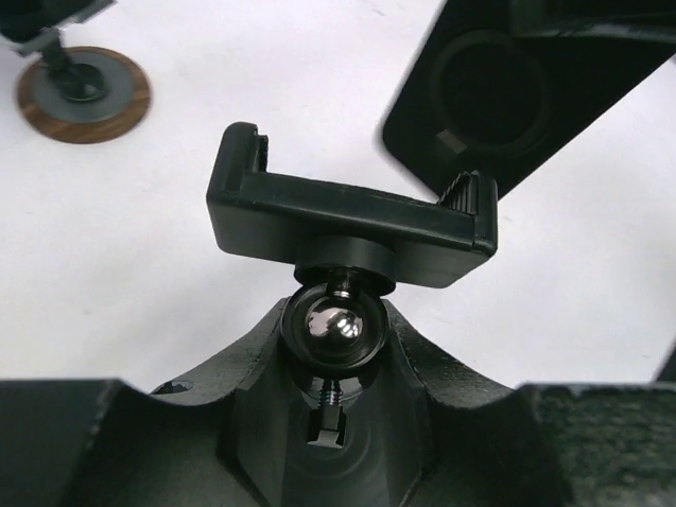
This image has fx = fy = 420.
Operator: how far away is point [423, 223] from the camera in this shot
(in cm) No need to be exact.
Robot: Point [423, 223] is at a depth of 9 cm.
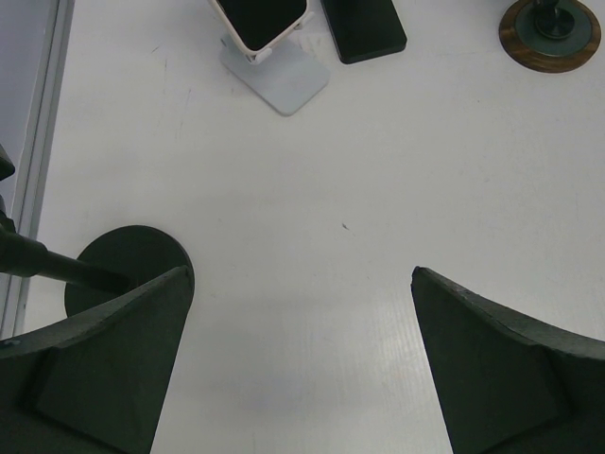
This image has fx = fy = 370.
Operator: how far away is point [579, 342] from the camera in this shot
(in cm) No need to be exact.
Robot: Point [579, 342] is at a depth of 8 cm.
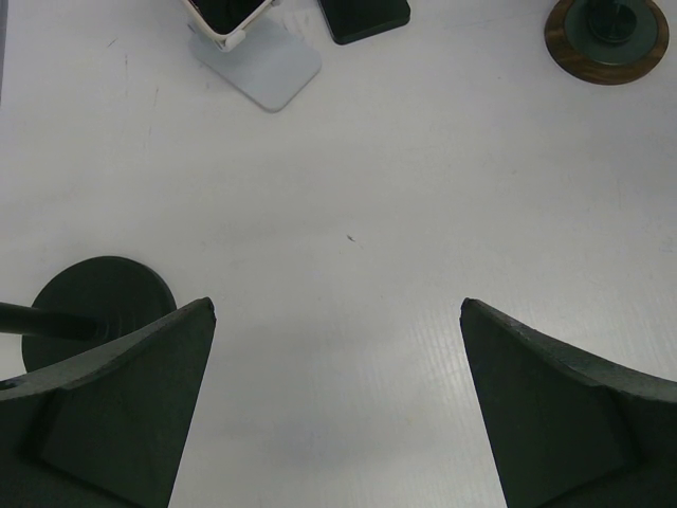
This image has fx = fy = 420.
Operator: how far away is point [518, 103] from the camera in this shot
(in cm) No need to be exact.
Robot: Point [518, 103] is at a depth of 33 cm.
